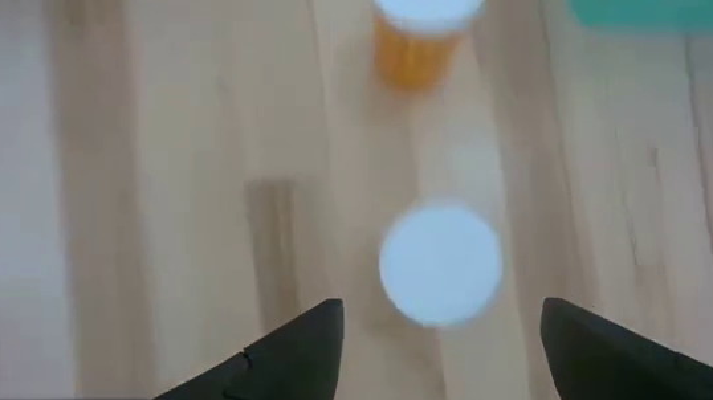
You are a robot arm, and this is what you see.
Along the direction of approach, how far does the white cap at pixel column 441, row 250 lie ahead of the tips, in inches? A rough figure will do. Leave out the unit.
2
